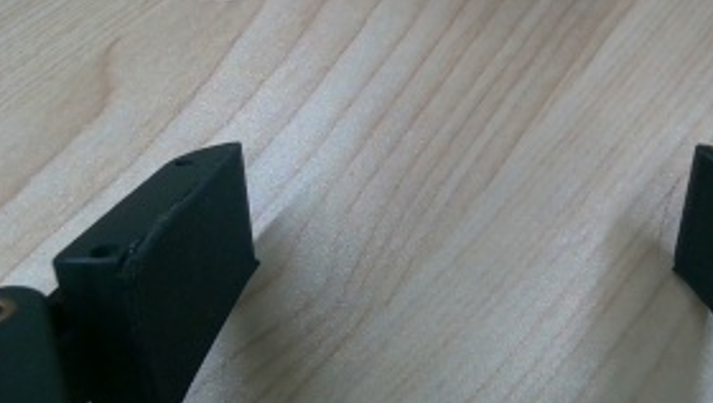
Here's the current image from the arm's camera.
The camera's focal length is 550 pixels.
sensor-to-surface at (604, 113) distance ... 4 inches
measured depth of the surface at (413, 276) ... 4 inches
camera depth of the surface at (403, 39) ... 5 inches
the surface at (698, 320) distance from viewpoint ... 4 inches
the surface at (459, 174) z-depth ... 4 inches
